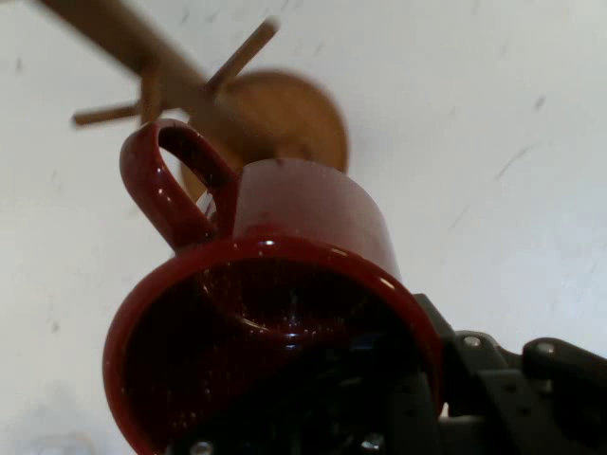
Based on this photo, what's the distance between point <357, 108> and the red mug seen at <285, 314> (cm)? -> 30.3cm
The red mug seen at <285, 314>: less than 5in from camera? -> No
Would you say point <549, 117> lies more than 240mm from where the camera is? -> Yes
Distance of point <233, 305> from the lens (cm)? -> 21.1cm
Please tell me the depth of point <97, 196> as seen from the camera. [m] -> 0.535m
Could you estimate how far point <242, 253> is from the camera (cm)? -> 12.8cm
